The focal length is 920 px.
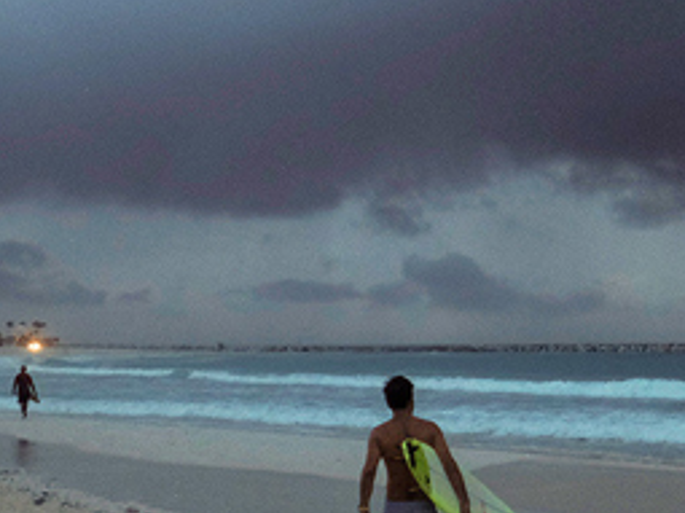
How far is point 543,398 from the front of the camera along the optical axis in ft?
122

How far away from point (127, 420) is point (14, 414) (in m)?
4.47

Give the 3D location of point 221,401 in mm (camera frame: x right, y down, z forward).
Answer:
(-4828, 5859, 38333)

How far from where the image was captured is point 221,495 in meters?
14.8

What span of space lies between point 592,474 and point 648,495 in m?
2.25

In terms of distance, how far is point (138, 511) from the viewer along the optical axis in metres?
13.2

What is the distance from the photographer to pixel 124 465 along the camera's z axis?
18.4 meters

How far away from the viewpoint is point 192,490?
1538cm

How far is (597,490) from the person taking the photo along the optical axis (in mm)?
14844

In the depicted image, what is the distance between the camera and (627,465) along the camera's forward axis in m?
17.5

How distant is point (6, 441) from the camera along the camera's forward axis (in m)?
22.8

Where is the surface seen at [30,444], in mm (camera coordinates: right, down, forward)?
(-7161, 4319, 22177)

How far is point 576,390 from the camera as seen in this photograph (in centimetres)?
4223

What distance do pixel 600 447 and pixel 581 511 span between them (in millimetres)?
7992

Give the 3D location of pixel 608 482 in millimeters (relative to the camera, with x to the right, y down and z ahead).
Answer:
(4553, 3823, 15588)

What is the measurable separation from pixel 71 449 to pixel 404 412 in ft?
51.9

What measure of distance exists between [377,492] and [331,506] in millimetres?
1641
